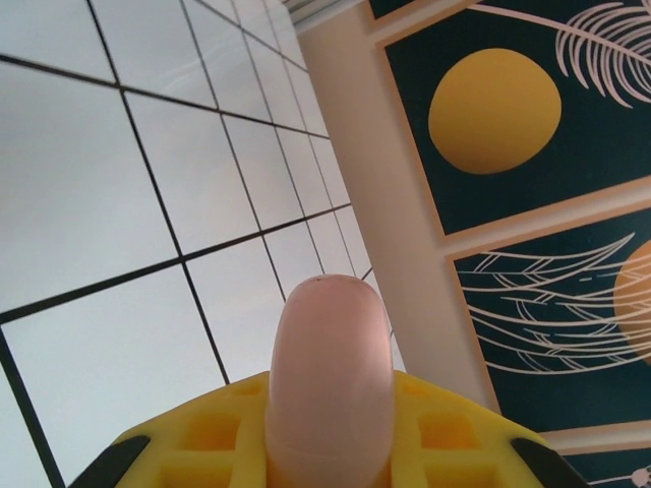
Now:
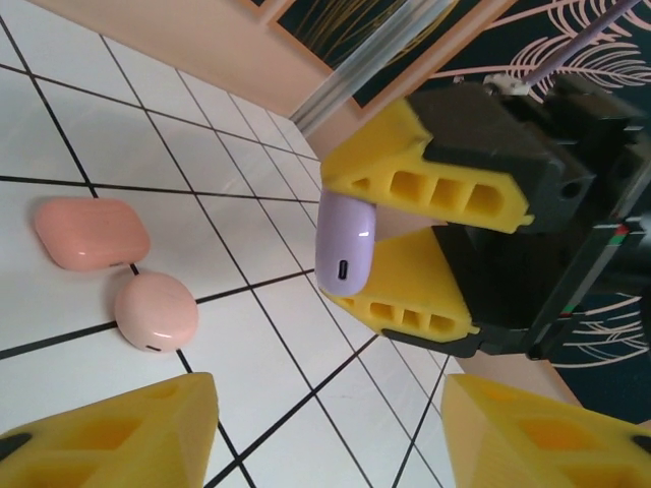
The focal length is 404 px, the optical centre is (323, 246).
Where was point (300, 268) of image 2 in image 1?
[257, 227]
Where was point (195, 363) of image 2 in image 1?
[55, 415]
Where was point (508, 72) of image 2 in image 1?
[559, 35]
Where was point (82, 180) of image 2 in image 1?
out of view
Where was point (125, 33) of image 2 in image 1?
out of view
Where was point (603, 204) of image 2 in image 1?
out of view
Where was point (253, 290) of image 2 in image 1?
[186, 264]
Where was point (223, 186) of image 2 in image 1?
[172, 84]
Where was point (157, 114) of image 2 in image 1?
out of view
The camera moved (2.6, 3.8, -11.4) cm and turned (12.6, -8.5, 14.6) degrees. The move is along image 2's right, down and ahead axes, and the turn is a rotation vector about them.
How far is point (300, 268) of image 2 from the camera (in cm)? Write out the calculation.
Match in image 1: (257, 227)
Lens distortion: small
Without the rotation = (257, 227) rotated by (-12.6, 8.5, -14.6) degrees = (325, 325)
Parallax in y = 325 − 268 = 57 px
Pixels from centre = 325 − 246 = 79 px
Depth = (focal length × move down − pixels from centre × move ahead) / parallax = (404 × 3.8 − 79 × (-11.4)) / 57 = (1535.2 − (-900.6)) / 57 = 2435.8 / 57 = 42.7 cm
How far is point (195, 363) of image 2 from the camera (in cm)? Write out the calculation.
Match in image 1: (55, 415)
Lens distortion: small
Without the rotation = (55, 415) rotated by (-12.6, 8.5, -14.6) degrees = (167, 574)
Parallax in y = 574 − 363 = 211 px
Pixels from centre = 574 − 246 = 328 px
Depth = (focal length × move down − pixels from centre × move ahead) / parallax = (404 × 3.8 − 328 × (-11.4)) / 211 = (1535.2 − (-3739.2)) / 211 = 5274.4 / 211 = 25.0 cm
